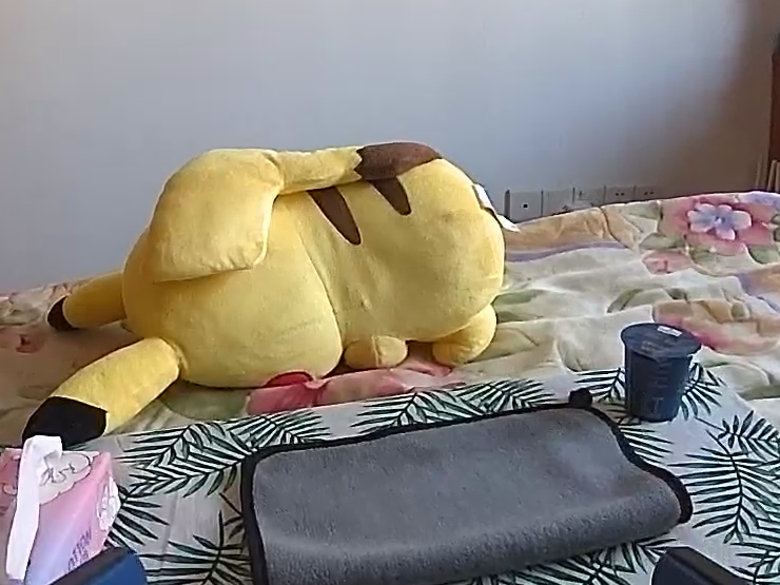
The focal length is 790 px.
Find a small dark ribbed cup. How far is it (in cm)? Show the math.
Pixel: (657, 371)
Endpoints: (661, 325), (661, 422)
Span in pixels = 422 - 325 = 97 px
True span ≈ 8.1 cm
Depth = focal length * true span / span in pixels = 790 * 8.1 / 97 = 66.0 cm
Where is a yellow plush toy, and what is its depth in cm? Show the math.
Pixel: (314, 287)
Endpoints: (232, 149), (278, 381)
Span in pixels = sqrt((278 - 232)^2 + (381 - 149)^2) = 237 px
True span ≈ 22.5 cm
Depth = focal length * true span / span in pixels = 790 * 22.5 / 237 = 75.0 cm
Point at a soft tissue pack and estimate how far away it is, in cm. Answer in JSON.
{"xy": [30, 519], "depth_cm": 42.2}
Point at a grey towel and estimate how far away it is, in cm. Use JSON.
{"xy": [462, 503], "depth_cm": 52.7}
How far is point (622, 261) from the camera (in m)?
0.996
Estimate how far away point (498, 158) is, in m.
1.768
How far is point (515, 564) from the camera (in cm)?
47.8
